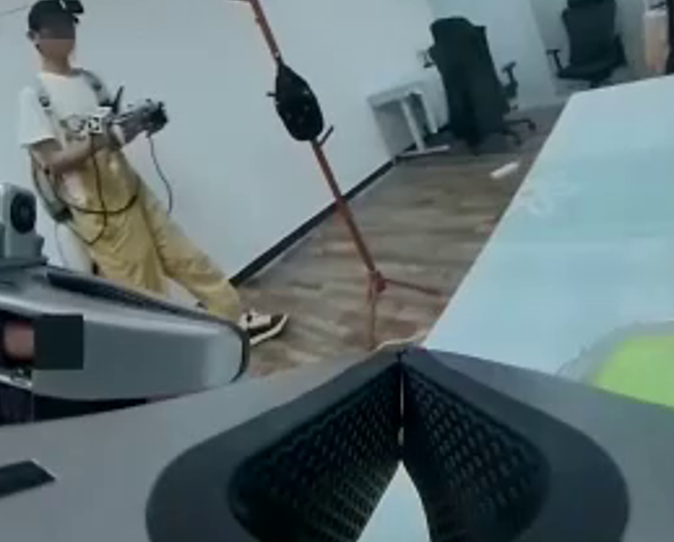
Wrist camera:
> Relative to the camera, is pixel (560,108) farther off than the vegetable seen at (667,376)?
Yes.
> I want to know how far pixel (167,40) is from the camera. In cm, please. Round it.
223 cm.
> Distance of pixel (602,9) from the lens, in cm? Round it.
233 cm.
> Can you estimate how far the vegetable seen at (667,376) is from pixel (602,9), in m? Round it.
3.65 m.
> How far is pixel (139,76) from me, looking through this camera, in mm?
2178 mm.
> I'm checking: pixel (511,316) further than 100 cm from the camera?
No.
